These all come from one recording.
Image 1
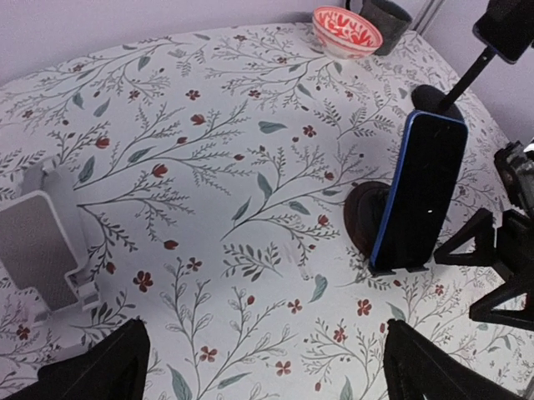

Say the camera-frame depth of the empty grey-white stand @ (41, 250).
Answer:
160 mm
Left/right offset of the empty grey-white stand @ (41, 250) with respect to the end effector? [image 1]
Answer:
162 mm to the left
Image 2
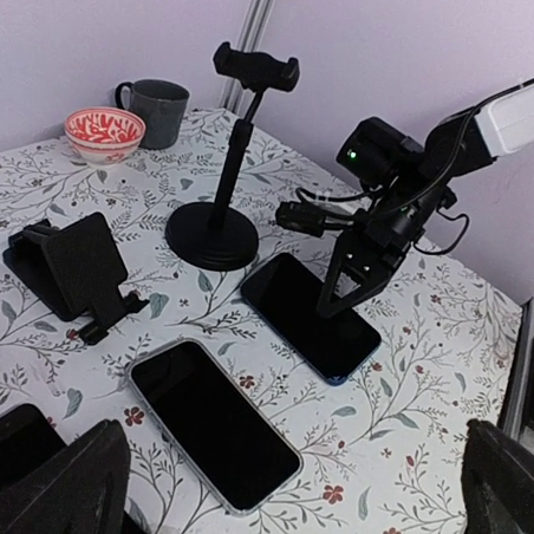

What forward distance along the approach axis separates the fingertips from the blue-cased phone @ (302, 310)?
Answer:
291 mm
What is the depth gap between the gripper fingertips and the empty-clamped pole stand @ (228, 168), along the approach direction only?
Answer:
346 mm
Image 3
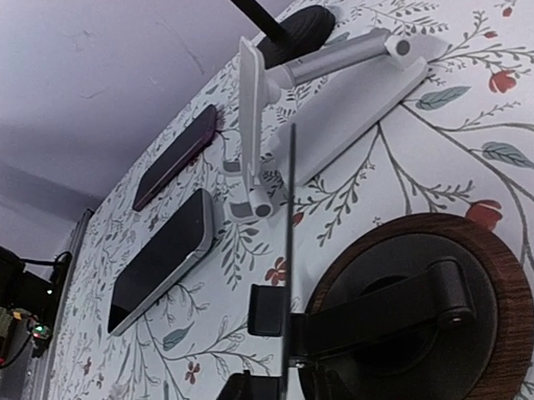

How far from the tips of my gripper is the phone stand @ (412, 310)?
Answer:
44 mm
